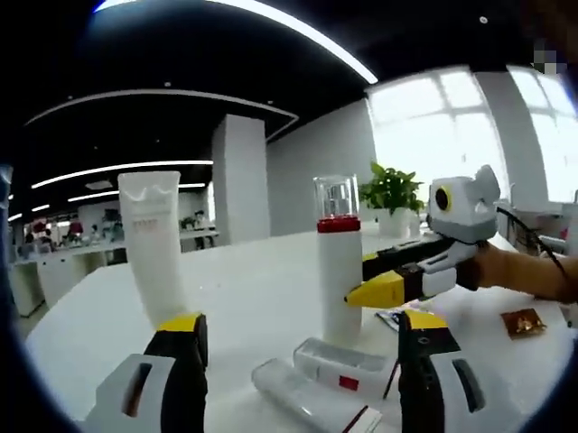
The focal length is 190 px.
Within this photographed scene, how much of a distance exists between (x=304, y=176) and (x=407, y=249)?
3.375 meters

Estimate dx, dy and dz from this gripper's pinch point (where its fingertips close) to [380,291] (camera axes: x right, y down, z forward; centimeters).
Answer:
(6.7, -0.1, 1.0)

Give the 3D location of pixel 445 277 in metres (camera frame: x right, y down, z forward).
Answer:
(0.118, 0.039, 0.116)

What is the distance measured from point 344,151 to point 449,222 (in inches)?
113.92

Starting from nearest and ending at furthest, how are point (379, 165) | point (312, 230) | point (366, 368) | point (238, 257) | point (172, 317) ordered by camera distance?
point (366, 368)
point (172, 317)
point (238, 257)
point (379, 165)
point (312, 230)

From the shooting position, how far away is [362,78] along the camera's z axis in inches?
78.32

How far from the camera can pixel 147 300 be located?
0.116 m

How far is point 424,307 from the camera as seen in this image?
20.6 cm

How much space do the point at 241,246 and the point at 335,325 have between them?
2.640 feet

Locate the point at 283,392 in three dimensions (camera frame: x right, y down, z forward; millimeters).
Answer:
(-10, 105, 88)

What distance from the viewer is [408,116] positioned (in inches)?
74.63

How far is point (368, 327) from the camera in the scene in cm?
19.4

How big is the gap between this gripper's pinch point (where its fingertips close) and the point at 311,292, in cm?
20.5

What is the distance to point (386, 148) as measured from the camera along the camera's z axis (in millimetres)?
2249

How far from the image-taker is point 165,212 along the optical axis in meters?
0.134

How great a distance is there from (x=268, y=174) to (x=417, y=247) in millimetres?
4280

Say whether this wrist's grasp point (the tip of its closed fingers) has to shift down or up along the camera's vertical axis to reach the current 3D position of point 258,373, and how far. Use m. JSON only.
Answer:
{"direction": "down", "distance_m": 0.054}

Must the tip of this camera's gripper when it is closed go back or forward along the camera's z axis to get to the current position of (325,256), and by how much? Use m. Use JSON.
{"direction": "forward", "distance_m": 0.031}

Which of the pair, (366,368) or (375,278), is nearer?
(366,368)

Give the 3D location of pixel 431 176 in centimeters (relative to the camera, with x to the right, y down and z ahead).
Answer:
(161.6, -63.3, 186.4)

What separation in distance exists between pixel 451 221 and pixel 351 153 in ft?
9.249

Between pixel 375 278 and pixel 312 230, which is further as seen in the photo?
pixel 312 230

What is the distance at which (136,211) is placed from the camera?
0.372 feet

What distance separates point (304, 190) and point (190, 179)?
323.6 centimetres

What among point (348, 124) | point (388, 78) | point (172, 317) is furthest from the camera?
point (348, 124)

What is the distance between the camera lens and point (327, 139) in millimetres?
2934

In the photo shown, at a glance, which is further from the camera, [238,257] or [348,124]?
[348,124]
